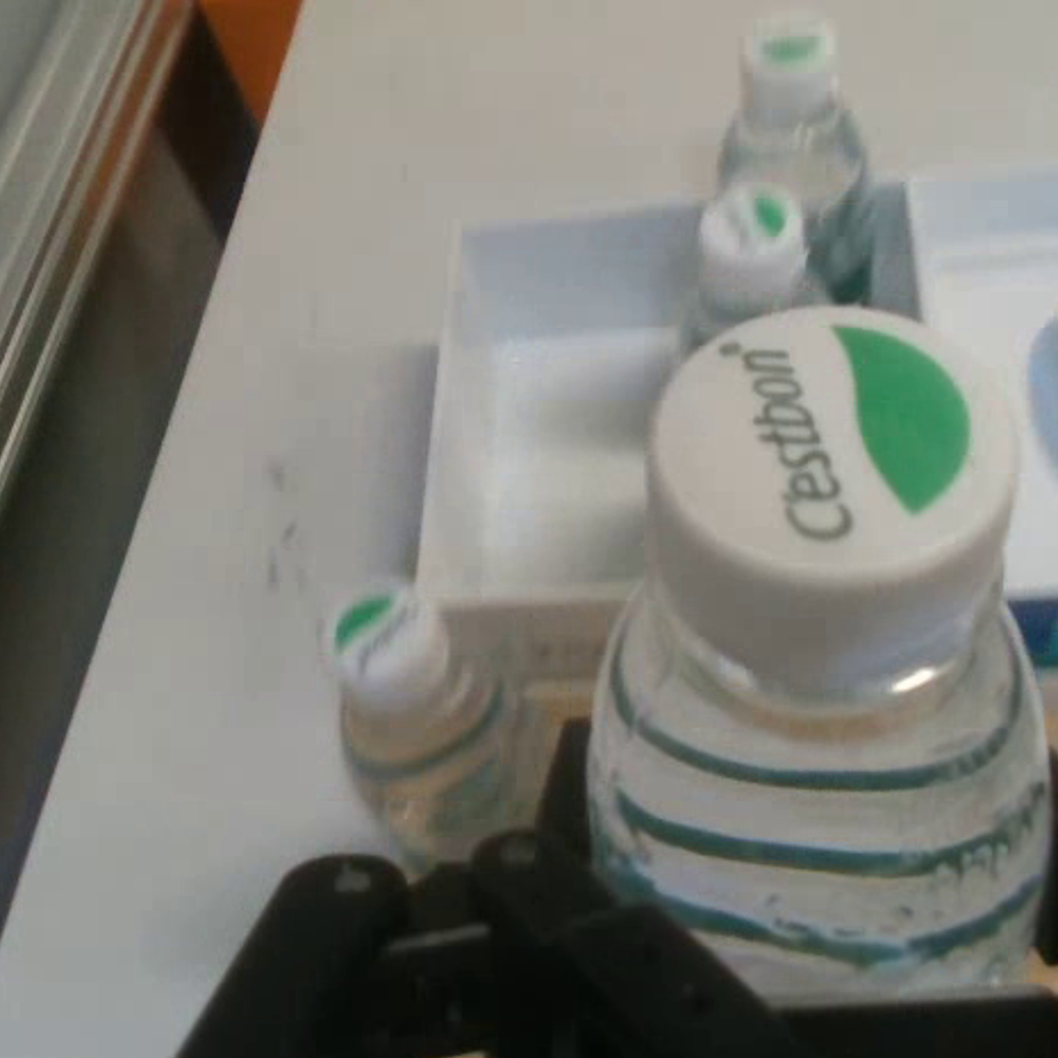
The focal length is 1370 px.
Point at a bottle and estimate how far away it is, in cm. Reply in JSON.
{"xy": [795, 137], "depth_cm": 47.9}
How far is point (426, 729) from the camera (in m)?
0.380
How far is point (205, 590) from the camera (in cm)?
61.4
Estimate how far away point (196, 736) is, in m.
0.575
